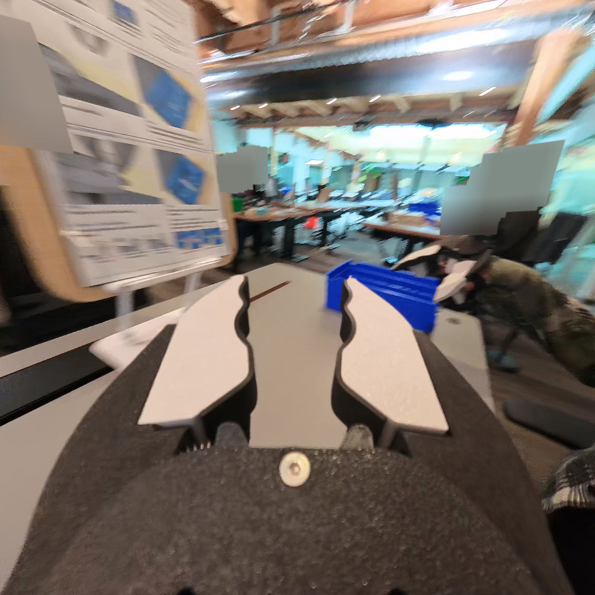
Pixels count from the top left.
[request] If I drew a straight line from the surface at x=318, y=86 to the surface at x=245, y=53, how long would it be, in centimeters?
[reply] approx 150cm
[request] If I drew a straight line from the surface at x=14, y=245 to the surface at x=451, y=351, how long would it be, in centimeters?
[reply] approx 137cm
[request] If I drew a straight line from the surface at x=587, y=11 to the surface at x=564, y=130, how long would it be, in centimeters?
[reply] approx 325cm
